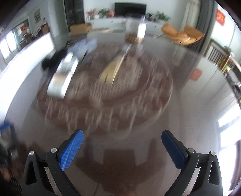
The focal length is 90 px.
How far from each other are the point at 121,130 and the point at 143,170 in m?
0.06

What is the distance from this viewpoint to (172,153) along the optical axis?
0.244 ft

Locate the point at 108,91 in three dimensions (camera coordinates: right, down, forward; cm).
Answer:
(-2.3, -2.0, 16.0)

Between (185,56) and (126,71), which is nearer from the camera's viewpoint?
(126,71)

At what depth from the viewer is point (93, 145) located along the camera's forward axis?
111mm

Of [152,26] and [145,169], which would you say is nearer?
[145,169]

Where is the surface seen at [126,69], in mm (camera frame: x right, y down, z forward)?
(12, -76, 196)

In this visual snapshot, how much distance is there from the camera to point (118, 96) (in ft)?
0.51

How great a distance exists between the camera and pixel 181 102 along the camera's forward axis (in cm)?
15.3

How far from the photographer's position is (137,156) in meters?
0.10

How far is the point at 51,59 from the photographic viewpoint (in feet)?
0.61

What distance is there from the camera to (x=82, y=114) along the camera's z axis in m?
0.14

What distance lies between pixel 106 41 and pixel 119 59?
17.9cm

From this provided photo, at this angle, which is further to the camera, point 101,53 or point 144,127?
point 101,53

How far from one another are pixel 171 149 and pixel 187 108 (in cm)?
10.9

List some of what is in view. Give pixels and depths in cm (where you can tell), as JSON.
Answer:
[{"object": "black pouch", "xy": [53, 60]}, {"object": "white bottle", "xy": [63, 77], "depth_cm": 14.7}, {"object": "gold tube", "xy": [114, 68], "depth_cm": 18.3}]

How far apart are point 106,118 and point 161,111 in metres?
0.09

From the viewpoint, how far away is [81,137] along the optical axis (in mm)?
103
